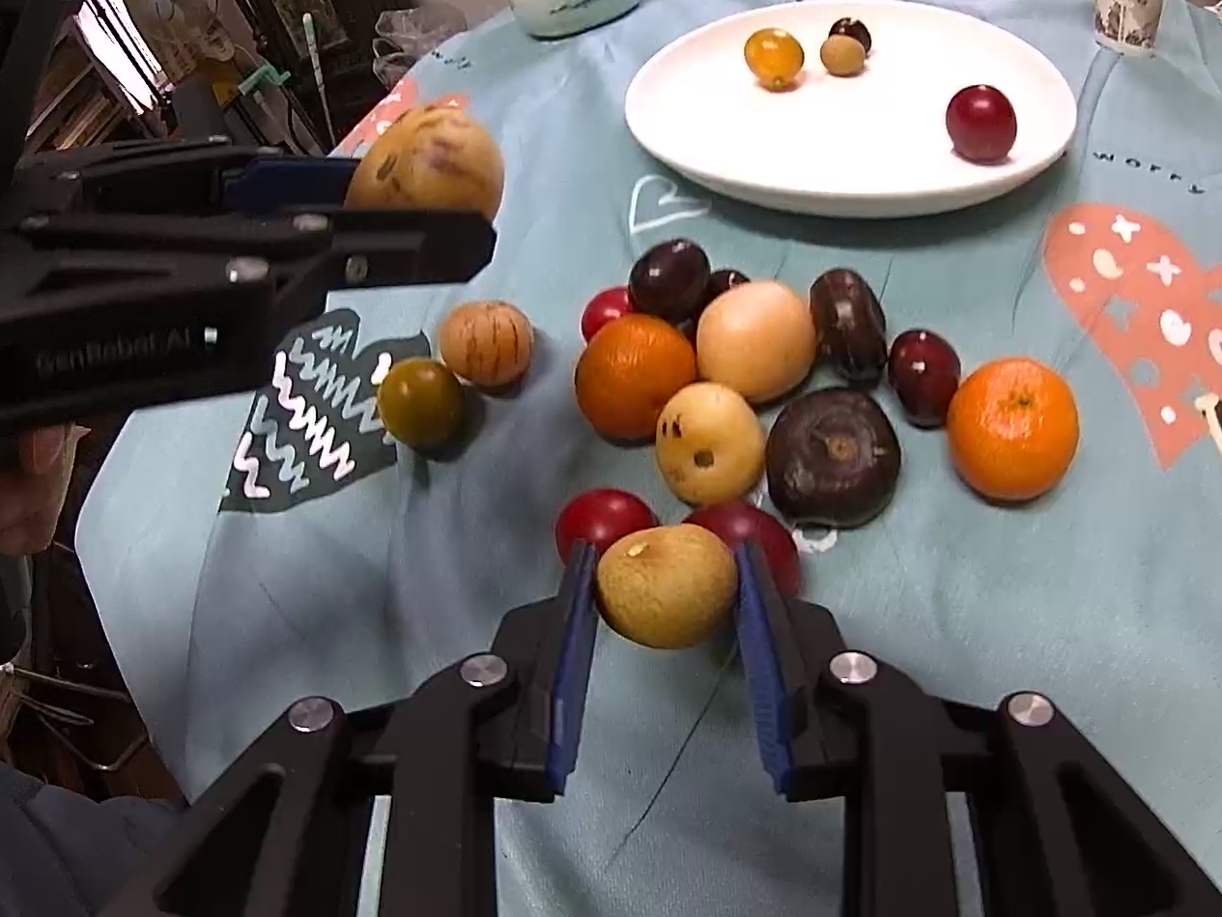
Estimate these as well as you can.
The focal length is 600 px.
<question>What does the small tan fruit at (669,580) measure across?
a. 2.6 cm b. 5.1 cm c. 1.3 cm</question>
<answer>a. 2.6 cm</answer>
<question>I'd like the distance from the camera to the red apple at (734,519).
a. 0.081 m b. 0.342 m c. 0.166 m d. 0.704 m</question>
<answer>c. 0.166 m</answer>
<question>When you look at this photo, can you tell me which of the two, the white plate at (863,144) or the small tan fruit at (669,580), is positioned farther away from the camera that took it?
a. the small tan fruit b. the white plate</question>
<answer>b. the white plate</answer>
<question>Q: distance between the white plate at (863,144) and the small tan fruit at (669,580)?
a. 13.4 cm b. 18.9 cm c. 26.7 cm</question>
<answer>c. 26.7 cm</answer>
